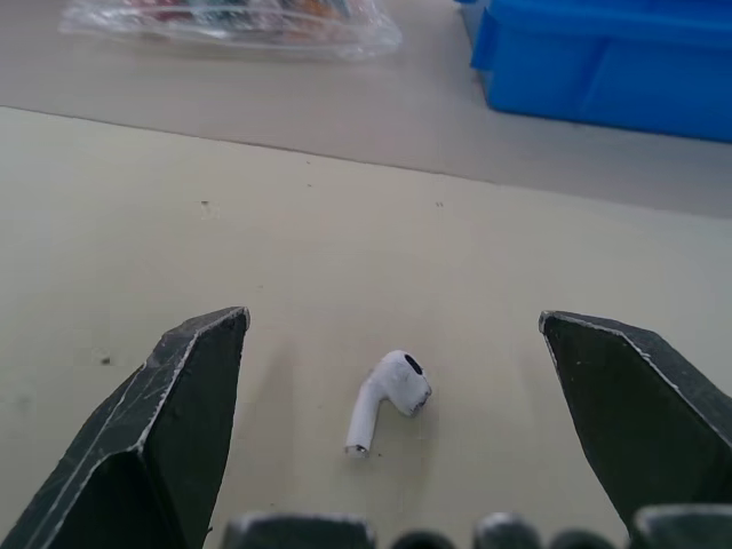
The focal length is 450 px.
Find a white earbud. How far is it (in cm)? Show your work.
Position in the image: (397, 380)
Edge pixels: (345, 448), (418, 364)
Apparent size = sqrt((418 - 345)^2 + (448 - 364)^2) = 111 px
Physical size ≈ 3.1 cm
Depth = focal length * physical size / apparent size = 450 * 3.1 / 111 = 12.6 cm
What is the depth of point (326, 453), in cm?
10.9
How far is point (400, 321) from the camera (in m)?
0.14
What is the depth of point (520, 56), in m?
0.23
